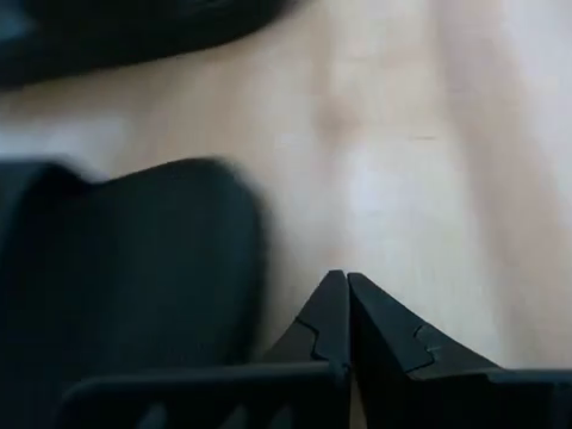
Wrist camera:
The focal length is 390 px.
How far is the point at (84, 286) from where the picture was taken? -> 110 millimetres
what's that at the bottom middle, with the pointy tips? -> it looks like the black jaws of the gripper, with their tips together.
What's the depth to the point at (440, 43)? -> 144 millimetres
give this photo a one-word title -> blurry
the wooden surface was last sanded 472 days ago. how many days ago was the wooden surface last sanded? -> it was last sanded 472 days ago.
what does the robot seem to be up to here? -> maybe moving near some dark objects, hard to tell
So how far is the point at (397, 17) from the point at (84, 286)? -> 154 millimetres
